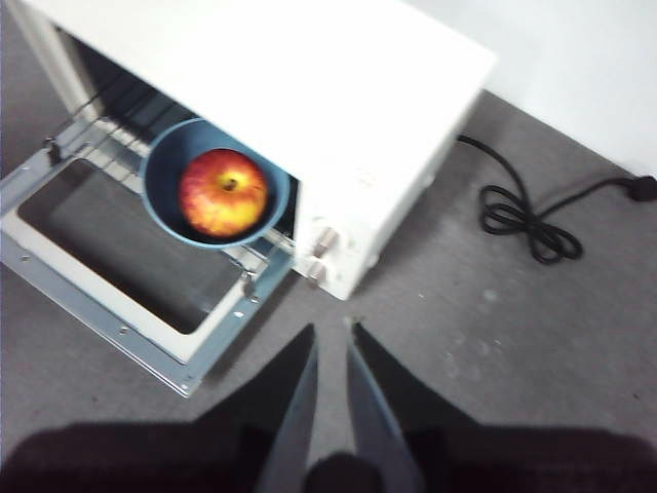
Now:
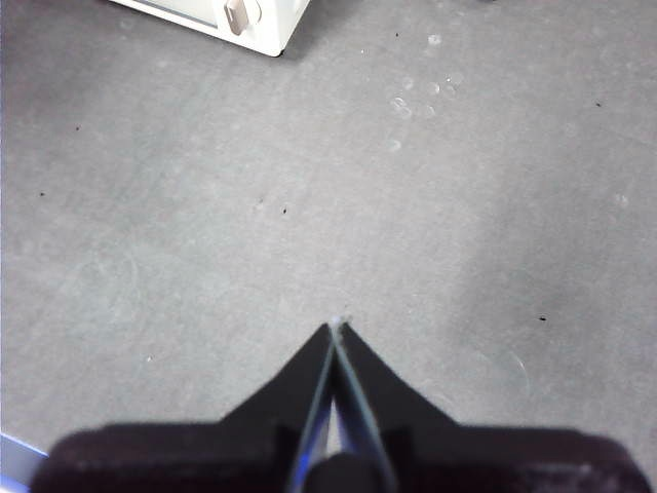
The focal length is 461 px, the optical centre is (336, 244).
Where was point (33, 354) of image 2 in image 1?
out of view
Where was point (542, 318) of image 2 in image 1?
out of view
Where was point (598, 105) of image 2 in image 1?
[634, 398]
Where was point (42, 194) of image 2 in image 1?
[95, 397]
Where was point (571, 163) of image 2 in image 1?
hidden
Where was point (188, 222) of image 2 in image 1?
hidden
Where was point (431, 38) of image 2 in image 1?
[487, 294]
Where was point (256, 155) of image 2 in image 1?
hidden
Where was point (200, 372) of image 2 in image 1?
out of view
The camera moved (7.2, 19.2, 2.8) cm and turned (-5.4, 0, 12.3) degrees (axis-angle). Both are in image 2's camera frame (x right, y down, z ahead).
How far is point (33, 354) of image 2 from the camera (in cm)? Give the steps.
Same point in image 1: out of view, so can't triangulate
Estimated depth ~ 37.4 cm
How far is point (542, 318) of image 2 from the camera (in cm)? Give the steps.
Same point in image 1: out of view, so can't triangulate
Estimated depth ~ 40.7 cm
